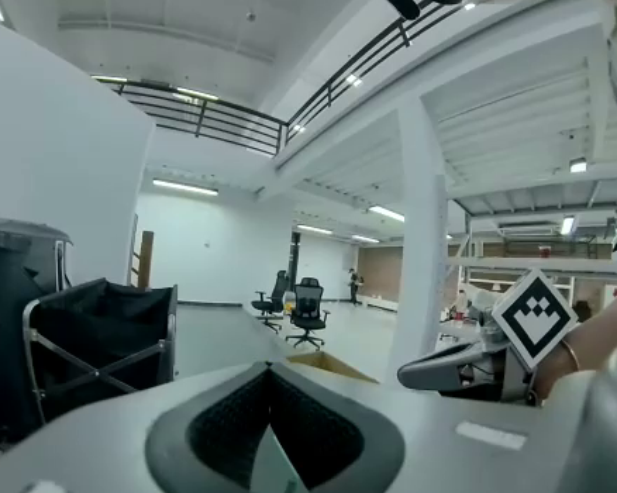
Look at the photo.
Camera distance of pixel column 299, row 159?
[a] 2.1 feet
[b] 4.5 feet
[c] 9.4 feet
[c]
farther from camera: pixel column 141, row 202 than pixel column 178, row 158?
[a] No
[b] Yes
[b]
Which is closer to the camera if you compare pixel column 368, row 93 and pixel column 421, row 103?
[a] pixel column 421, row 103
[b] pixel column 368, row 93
[a]
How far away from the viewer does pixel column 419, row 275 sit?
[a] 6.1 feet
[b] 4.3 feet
[b]
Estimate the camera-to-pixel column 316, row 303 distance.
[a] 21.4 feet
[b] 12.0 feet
[b]
